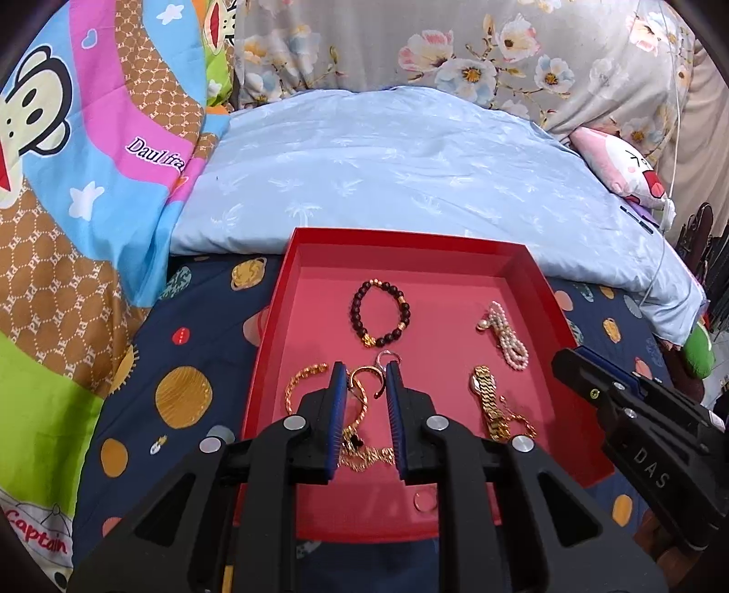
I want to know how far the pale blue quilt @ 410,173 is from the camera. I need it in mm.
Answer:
383
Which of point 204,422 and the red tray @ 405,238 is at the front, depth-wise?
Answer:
point 204,422
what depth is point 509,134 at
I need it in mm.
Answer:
685
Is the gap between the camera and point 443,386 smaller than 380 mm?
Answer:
yes
